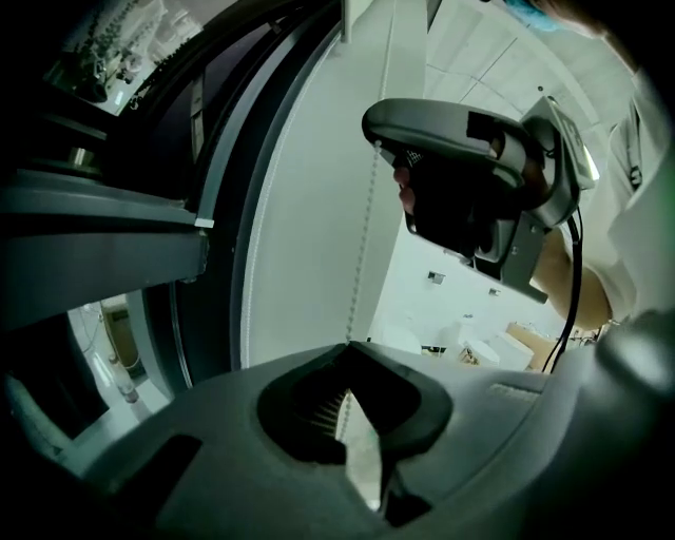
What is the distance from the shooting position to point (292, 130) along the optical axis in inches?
8.23

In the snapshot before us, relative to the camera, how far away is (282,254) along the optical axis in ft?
0.817

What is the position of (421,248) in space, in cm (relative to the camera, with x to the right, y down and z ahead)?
(95.3, -25.1, 174.4)

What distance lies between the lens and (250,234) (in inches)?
9.26

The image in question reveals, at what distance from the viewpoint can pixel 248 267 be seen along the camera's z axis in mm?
247

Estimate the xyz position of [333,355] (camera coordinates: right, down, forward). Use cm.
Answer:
(-0.4, 5.3, 9.1)

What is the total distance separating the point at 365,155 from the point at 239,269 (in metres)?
0.272

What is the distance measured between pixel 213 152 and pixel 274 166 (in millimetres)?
95

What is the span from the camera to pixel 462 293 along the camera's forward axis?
176.2 centimetres

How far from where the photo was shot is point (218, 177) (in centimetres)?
16.8

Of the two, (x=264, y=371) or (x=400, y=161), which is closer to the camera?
(x=264, y=371)

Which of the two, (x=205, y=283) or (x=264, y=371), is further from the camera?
(x=205, y=283)

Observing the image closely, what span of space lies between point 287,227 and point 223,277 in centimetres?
13.3

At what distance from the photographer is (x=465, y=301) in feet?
5.772

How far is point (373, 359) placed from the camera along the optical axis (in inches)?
3.21

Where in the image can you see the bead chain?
(363,239)

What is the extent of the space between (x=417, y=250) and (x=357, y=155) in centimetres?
176.5
